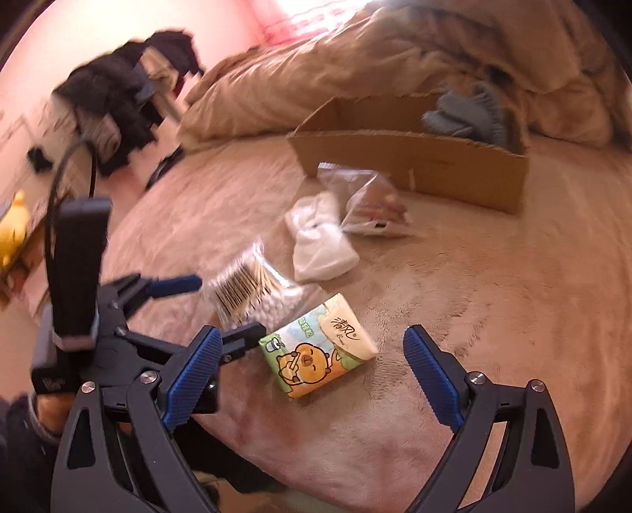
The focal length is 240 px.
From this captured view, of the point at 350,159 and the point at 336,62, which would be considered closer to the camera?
the point at 350,159

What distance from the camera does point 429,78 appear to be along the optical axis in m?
0.249

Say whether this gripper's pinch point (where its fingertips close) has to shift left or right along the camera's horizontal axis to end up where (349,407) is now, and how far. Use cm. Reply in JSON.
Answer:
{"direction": "right", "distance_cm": 2.2}

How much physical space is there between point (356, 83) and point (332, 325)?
35.0cm

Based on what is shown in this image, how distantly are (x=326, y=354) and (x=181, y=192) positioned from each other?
1.554ft

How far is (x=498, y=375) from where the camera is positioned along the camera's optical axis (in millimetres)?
104

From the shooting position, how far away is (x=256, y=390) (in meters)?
0.157

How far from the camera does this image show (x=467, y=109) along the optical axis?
14.7 centimetres

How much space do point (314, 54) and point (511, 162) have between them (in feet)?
1.266

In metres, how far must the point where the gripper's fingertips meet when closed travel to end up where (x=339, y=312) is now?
0.021

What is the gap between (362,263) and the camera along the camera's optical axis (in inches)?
7.59

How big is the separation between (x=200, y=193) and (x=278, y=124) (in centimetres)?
20.9

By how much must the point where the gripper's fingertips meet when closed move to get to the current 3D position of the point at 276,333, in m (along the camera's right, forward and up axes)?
(-0.023, 0.018, -0.010)

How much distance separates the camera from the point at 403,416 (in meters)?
0.116

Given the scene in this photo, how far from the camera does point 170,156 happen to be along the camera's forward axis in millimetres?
1465

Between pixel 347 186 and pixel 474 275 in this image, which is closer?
pixel 474 275

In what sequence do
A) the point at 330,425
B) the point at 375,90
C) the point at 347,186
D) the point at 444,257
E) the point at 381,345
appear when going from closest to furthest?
the point at 330,425 → the point at 381,345 → the point at 444,257 → the point at 347,186 → the point at 375,90

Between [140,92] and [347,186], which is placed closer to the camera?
[347,186]

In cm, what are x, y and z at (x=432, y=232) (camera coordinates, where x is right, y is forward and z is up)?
(10.2, 18.8, 2.3)

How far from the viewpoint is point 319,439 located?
12.2cm

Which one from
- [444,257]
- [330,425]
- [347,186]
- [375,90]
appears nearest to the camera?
[330,425]

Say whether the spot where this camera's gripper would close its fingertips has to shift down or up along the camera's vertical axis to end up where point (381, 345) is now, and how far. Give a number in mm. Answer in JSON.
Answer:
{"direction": "down", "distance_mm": 20}

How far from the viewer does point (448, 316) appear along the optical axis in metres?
0.142

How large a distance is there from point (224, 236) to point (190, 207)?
160mm

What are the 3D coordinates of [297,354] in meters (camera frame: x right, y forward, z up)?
(-0.009, 0.137, -0.056)

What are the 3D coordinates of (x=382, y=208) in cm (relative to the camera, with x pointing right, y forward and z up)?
(5.3, 17.5, 3.8)

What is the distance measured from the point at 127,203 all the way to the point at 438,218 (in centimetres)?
190.9
